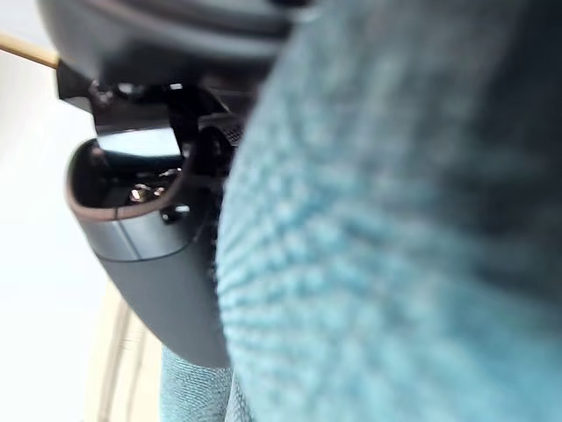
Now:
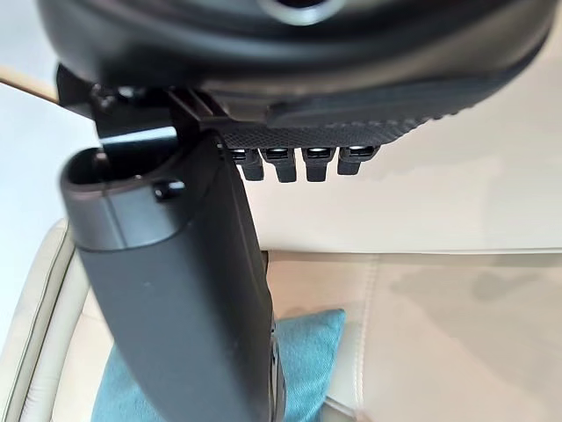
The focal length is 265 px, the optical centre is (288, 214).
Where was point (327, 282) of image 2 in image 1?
hidden
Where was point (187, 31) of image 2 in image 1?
on the gripper
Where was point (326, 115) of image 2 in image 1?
moved
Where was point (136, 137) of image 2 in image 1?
moved
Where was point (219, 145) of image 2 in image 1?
on the gripper
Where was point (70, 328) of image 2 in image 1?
hidden
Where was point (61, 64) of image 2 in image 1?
on the gripper
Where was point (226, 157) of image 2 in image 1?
on the gripper
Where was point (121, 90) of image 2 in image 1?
on the gripper
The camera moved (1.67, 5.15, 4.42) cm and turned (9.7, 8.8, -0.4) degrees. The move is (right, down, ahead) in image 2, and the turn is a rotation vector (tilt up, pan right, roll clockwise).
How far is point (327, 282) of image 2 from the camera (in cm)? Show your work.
In image 1: hidden, so can't triangulate
Depth ≈ 42.3 cm
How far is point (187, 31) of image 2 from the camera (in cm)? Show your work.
In image 1: it moves with the camera, so can't triangulate
Depth ≈ 4.0 cm
